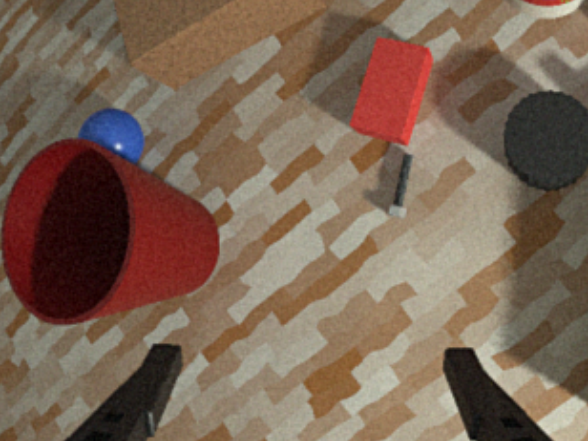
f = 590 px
The cup @ (90, 233) from the block @ (392, 90), distance?
Answer:
It comes to 18.8 cm.
The ball @ (115, 132) from the cap @ (548, 140), distance?
Answer:
It comes to 24.1 cm.
The bolt @ (401, 188) from the surface at (96, 182), distance?
Answer:
It comes to 16.5 cm.
The surface at (29, 256) from the surface at (92, 52), distance?
Answer:
It comes to 18.2 cm.
The surface at (453, 84) from the surface at (132, 25), distance?
Answer:
It comes to 18.7 cm.
The surface at (226, 140) from the surface at (27, 338), distance?
Answer:
It comes to 20.9 cm.
